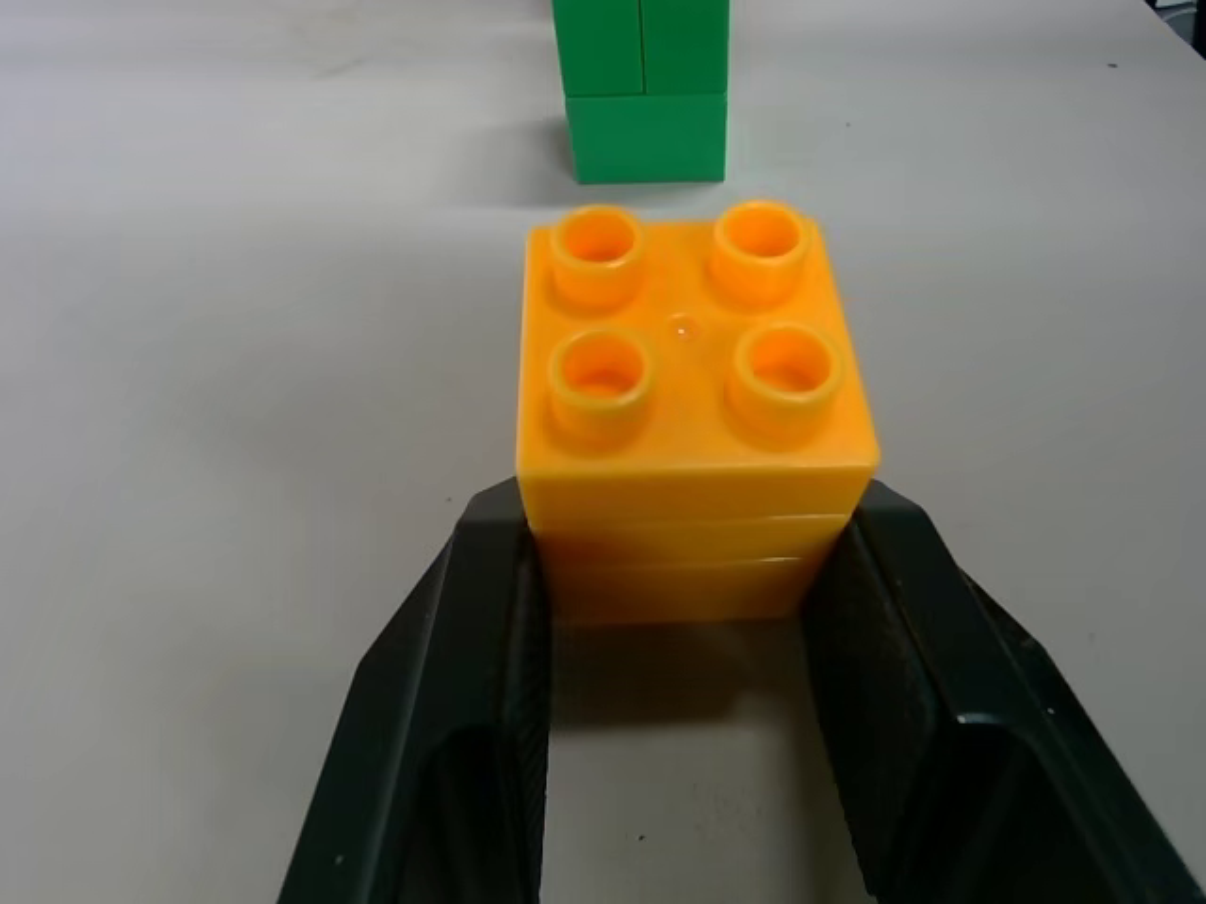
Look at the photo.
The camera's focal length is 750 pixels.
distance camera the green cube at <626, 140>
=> about 142 millimeters
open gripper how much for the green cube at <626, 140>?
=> about 15 millimeters
